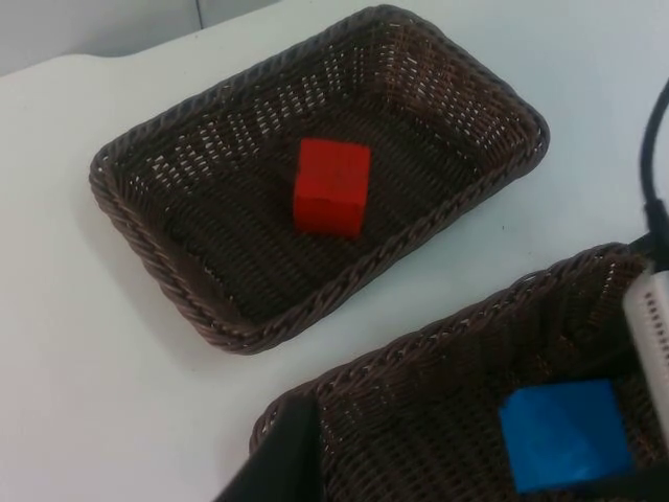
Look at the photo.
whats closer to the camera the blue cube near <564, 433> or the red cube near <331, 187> blue cube
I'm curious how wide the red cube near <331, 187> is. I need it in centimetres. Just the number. 5.0
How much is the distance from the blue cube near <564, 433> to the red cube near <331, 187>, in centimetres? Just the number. 20.9
